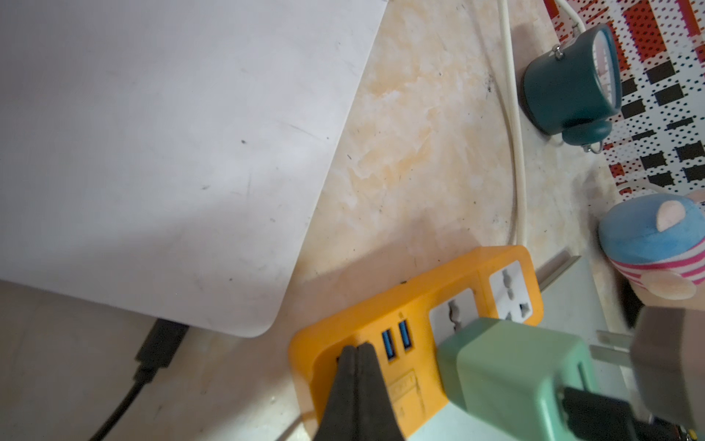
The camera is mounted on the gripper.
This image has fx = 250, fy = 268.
Operator: In this picture, how far from the camera is the striped plush toy seen at (648, 244)?
Robot: 24.0 cm
Operator: If I'm looking through this camera, how far away is the spot at (280, 67)?
Robot: 11.9 cm
Operator: Which has the lower depth value, the spot at (80, 165) or the spot at (368, 262)?
Robot: the spot at (80, 165)
